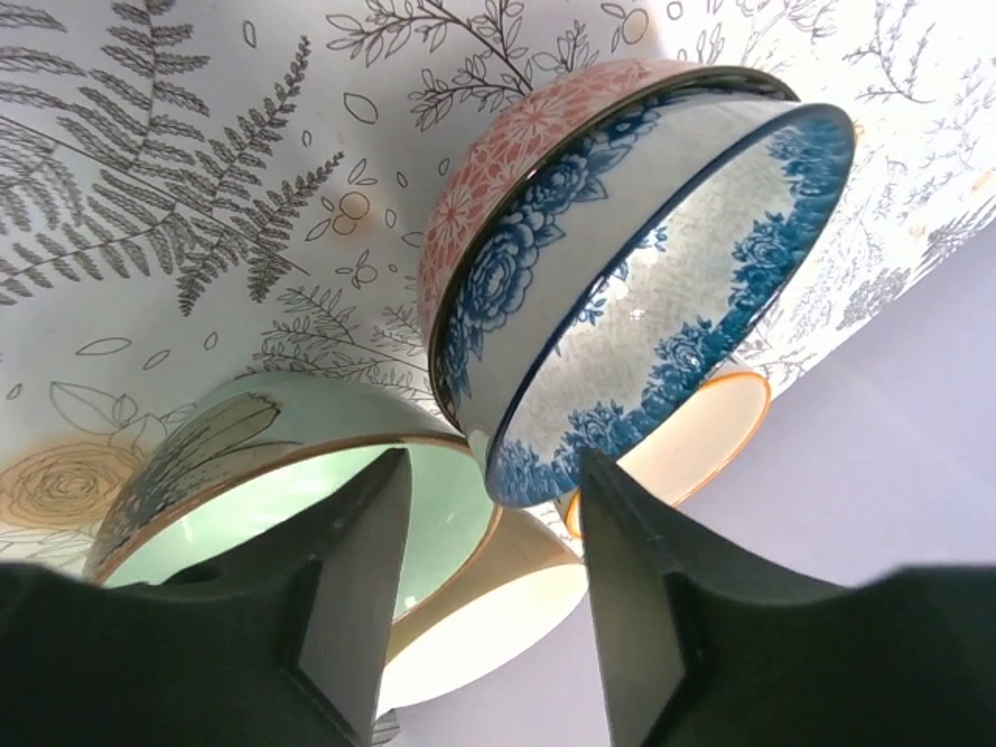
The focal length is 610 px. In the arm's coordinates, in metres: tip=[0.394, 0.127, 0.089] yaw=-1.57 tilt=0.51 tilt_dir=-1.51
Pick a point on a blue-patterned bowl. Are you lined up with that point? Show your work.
Blue-patterned bowl: pixel (735, 198)
Where the gripper would land: (492, 459)
Offset right in the picture ≈ 0.093 m
Offset up in the picture ≈ 0.030 m
Picture right, in the arm's axes = (cos(yaw), sin(yaw)) = (cos(-1.57), sin(-1.57)) = (0.001, -1.000)
Picture up, in the arm's axes = (-sin(yaw), cos(yaw)) = (1.000, 0.001)
Move = offset right × picture right + offset up × picture up = 0.093 × (0.001, -1.000) + 0.030 × (1.000, 0.001) = (0.030, -0.093) m
New position = tip + move = (0.394, 0.127) + (0.030, -0.093) = (0.424, 0.034) m
Length of the move = √(0.030² + (-0.093)²) = 0.098 m
Lined up (within 0.02 m)? 0.098 ≥ 0.02, so no
